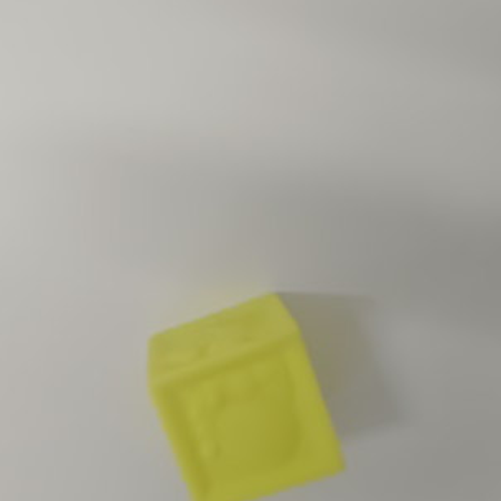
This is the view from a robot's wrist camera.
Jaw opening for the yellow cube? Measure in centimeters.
Maybe 5.4 cm.
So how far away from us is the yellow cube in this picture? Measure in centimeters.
Close to 28.3 cm.
